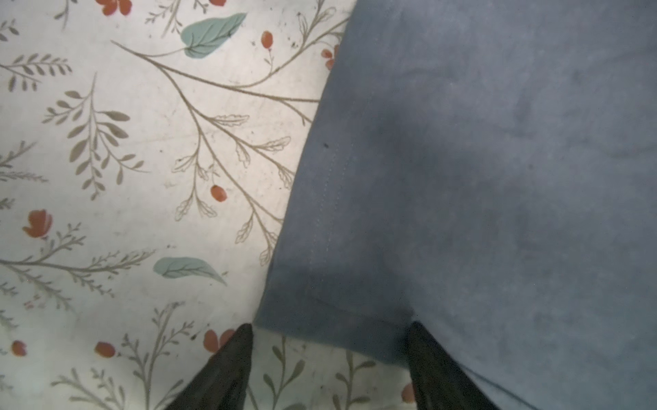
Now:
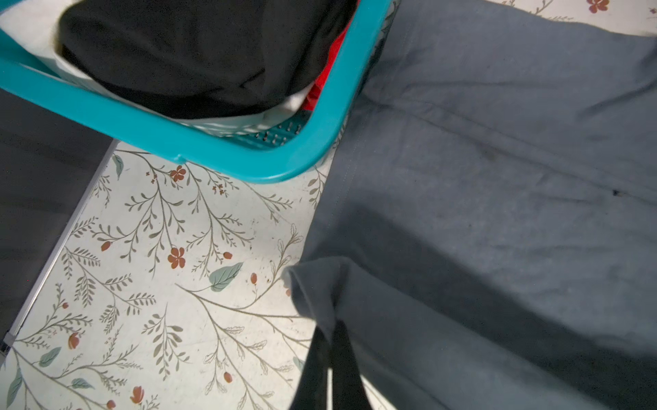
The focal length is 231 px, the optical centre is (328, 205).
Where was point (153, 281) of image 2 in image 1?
[65, 35]
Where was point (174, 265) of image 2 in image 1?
[108, 11]
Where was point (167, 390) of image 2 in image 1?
[101, 214]
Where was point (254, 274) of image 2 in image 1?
[267, 33]
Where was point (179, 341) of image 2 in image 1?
[122, 137]
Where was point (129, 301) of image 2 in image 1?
[13, 68]
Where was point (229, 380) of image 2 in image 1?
[221, 198]
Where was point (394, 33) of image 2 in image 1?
out of view
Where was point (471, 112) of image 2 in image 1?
out of view
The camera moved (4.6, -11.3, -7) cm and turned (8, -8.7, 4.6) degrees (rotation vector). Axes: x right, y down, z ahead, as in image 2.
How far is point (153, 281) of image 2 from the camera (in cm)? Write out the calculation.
In image 1: (65, 35)
Lens distortion: small, but non-square pixels can throw off triangulation
Depth ~ 20.7 cm
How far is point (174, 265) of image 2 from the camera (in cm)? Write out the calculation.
In image 1: (108, 11)
Lens distortion: small, but non-square pixels can throw off triangulation
Depth ~ 20.7 cm
